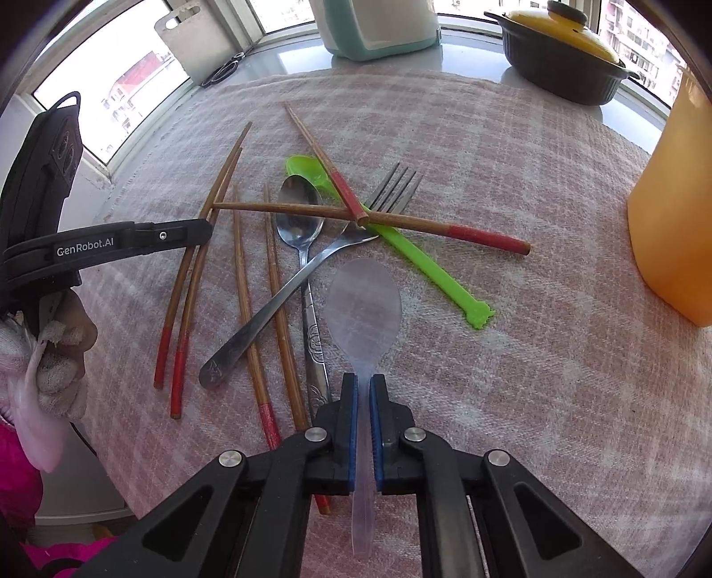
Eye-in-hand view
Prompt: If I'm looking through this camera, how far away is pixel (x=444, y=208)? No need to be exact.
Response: 0.15m.

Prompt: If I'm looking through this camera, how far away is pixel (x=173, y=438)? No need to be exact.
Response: 0.14m.

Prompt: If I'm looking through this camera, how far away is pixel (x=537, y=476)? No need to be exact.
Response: 0.10m.

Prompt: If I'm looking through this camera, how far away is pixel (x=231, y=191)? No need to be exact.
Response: 0.20m.

